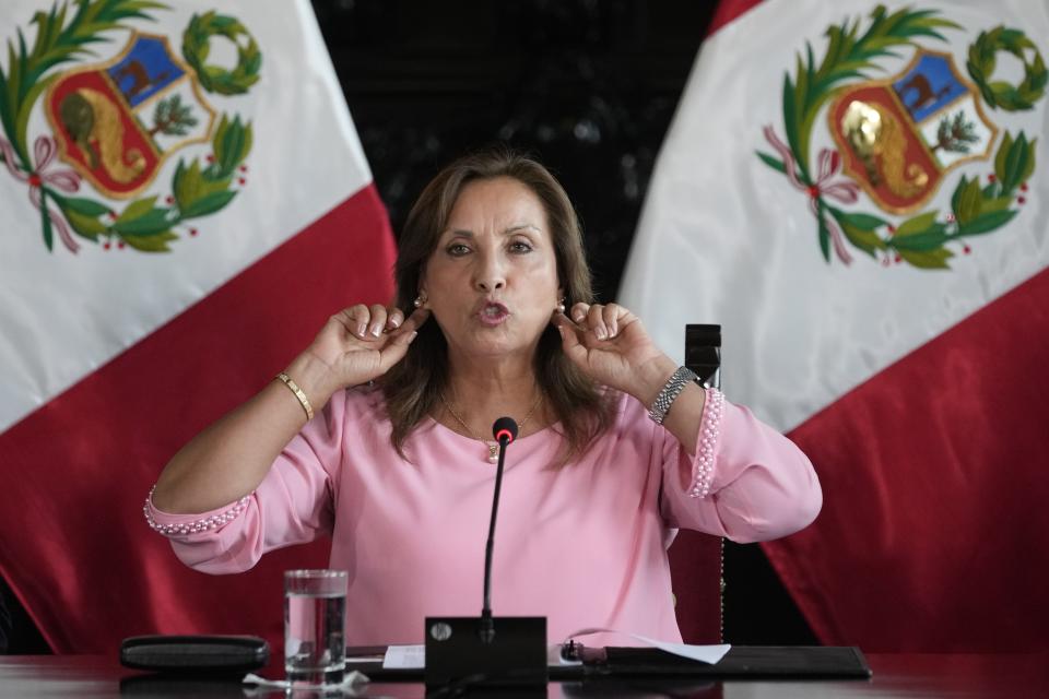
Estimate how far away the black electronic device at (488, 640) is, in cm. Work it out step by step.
Edge pixels: (502, 416), (502, 698)
True size ≈ 30.4 cm
Size in pixels = 698 − 416 = 282 px
Focal length ≈ 5690 px
Distance from the camera = focal length × true size ÷ size in pixels = 5690 × 30.4 ÷ 282 = 613.4 cm
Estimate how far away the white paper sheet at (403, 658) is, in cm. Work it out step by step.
Edge pixels: (383, 658), (424, 657)
True size ≈ 4.5 cm
Size in pixels = √((424 − 383)² + (658 − 657)²) = 41 px
Distance from the camera = focal length × true size ÷ size in pixels = 5690 × 4.5 ÷ 41 = 624.5 cm
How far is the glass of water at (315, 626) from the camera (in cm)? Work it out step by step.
Edge pixels: (315, 569), (315, 683)
True size ≈ 12.3 cm
Size in pixels = 683 − 569 = 114 px
Distance from the camera = focal length × true size ÷ size in pixels = 5690 × 12.3 ÷ 114 = 613.9 cm
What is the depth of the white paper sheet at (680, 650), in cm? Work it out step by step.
Edge pixels: (564, 642), (731, 648)
True size ≈ 18.3 cm
Size in pixels = √((731 − 564)² + (648 − 642)²) = 167 px
Distance from the camera = focal length × true size ÷ size in pixels = 5690 × 18.3 ÷ 167 = 623.5 cm
